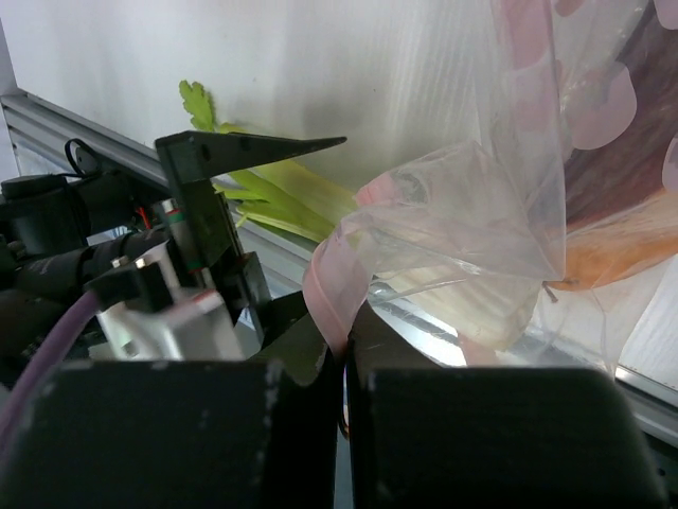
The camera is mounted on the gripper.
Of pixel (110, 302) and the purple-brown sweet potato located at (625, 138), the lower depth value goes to pixel (110, 302).
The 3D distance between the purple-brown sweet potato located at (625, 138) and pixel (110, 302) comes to 25.9 cm.
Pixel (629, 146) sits 20.8 cm from the camera.
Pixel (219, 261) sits 23.3 cm from the camera.
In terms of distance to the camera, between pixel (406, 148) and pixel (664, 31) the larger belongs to pixel (406, 148).
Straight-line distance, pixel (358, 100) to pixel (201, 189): 14.0 cm.
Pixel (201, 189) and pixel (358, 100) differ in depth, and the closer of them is pixel (201, 189).
